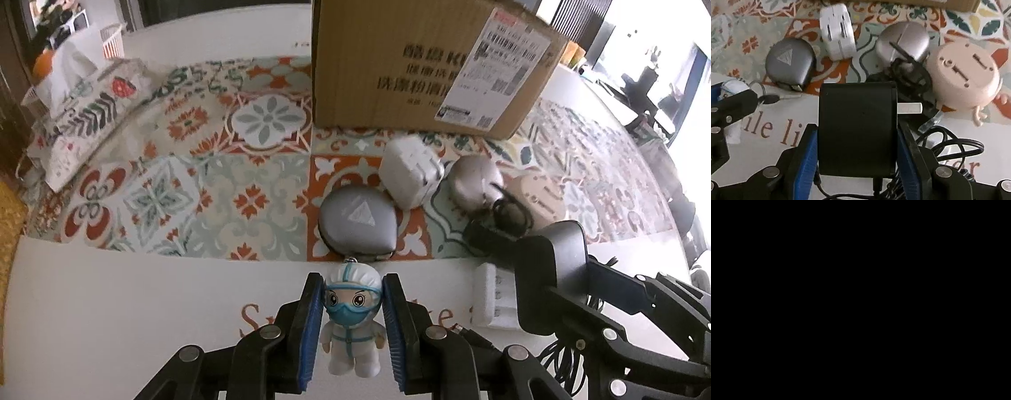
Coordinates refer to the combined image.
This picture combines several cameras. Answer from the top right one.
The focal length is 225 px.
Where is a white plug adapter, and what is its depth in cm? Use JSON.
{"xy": [837, 32], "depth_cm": 20.5}
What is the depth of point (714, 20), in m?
0.316
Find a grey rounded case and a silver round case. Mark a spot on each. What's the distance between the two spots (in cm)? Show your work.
Grey rounded case: at (790, 61), depth ≈ 21.5 cm
Silver round case: at (902, 43), depth ≈ 20.9 cm
Offset in the image plane ≈ 11.0 cm
Depth offset = 21.5 - 20.9 = 0.6 cm
Distance = √(offset in the image plane² + depth offset²) = √(11.0² + 0.6²) = 11.0 cm
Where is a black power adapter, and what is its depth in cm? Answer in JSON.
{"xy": [858, 131], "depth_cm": 11.2}
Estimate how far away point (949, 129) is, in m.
0.189
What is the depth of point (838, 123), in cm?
11.4
